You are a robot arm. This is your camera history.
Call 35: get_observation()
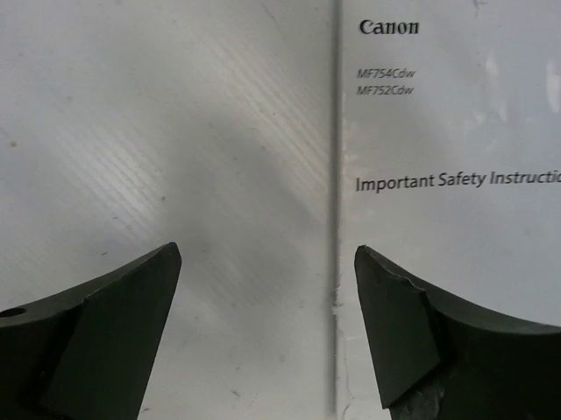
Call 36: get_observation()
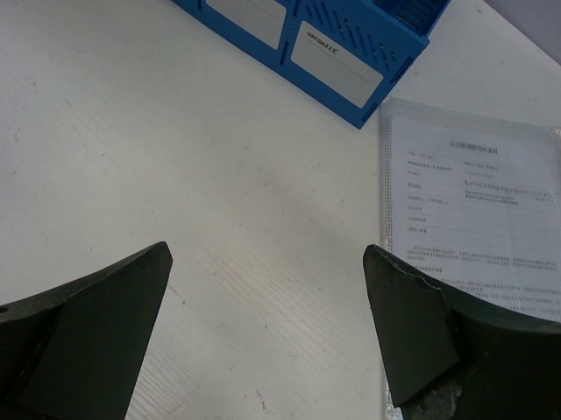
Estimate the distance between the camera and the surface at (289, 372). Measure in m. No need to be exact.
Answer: ~0.29 m
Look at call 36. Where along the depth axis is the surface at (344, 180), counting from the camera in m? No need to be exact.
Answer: ~0.35 m
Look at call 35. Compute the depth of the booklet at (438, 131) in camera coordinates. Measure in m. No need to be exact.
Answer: ~0.19 m
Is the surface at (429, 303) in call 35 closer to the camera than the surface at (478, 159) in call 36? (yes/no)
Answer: yes
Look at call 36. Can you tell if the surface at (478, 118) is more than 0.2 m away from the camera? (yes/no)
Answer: yes
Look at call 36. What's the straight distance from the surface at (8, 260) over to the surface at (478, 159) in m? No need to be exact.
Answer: ~0.46 m
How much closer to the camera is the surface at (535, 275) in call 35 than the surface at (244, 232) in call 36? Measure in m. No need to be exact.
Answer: 0.10 m
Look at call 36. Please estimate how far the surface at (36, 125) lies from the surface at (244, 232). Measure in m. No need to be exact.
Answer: ~0.21 m
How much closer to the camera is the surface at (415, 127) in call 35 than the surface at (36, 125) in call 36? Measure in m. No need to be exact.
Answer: 0.12 m
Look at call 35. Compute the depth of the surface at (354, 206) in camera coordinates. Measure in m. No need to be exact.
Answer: ~0.19 m
